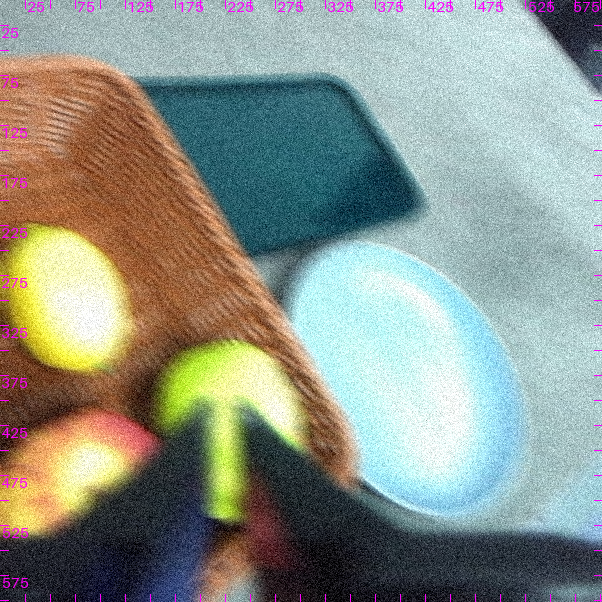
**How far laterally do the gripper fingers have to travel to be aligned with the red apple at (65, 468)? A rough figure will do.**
left by 6 centimeters

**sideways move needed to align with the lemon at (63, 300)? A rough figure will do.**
left by 7 centimeters

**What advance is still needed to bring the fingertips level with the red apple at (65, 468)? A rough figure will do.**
about 8 centimeters

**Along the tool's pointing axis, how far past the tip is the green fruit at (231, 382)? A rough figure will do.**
about 13 centimeters

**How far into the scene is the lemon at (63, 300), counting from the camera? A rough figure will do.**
about 28 centimeters

